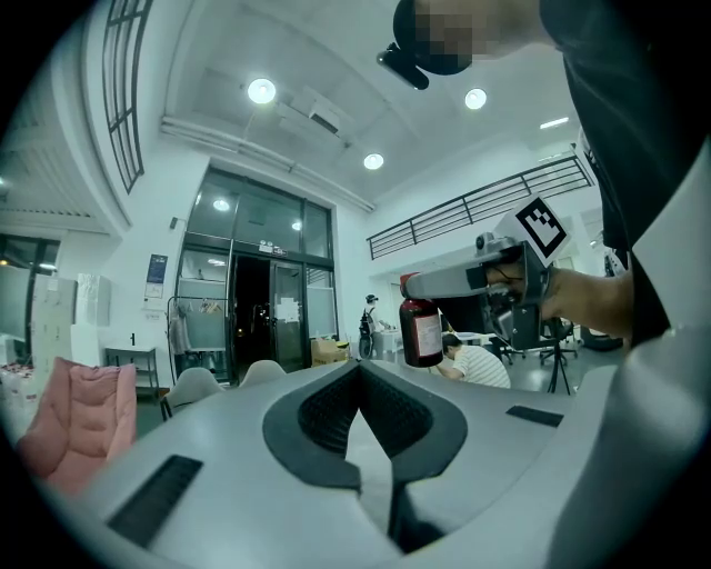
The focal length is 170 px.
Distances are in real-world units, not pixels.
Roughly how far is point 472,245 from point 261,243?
4916mm

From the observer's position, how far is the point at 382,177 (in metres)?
5.413

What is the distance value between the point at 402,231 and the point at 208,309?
5.138 m

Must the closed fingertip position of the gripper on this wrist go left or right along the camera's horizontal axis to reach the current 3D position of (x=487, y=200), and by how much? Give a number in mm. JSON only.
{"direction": "right", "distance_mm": 3206}

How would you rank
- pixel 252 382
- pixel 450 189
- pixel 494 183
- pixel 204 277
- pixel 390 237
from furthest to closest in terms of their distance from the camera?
pixel 390 237 > pixel 450 189 > pixel 494 183 > pixel 204 277 > pixel 252 382

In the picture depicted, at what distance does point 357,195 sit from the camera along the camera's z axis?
222.91 inches

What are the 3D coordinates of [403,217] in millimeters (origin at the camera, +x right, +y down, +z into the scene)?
(1490, -1960, 4910)

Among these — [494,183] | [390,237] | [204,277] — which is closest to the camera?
[204,277]

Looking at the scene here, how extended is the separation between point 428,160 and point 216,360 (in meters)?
7.429

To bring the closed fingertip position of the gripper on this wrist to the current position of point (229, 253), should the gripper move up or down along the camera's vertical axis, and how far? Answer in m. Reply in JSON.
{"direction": "up", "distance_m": 0.590}

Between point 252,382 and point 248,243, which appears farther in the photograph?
point 248,243

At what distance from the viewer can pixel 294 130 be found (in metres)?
3.028

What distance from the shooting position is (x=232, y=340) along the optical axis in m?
2.689

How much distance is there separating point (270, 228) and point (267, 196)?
952 millimetres

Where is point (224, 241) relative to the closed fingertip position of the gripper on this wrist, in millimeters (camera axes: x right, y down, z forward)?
(-2683, -844, 2766)

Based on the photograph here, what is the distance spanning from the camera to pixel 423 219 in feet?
14.561

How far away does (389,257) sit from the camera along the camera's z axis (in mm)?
5156

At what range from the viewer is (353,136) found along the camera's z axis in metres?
3.986

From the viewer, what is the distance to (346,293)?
467.0 centimetres

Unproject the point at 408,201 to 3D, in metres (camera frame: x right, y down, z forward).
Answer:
(1.657, -2.486, 4.880)

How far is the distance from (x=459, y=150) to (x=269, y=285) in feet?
20.977

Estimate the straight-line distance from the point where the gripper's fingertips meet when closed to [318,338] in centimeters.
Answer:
434.2

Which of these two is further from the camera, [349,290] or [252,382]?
[349,290]

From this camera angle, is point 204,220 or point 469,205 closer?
point 204,220

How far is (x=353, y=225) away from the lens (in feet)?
18.027

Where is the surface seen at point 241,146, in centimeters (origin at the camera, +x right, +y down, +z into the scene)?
(-257.7, -303.7, 272.8)

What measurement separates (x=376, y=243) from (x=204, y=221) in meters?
4.817
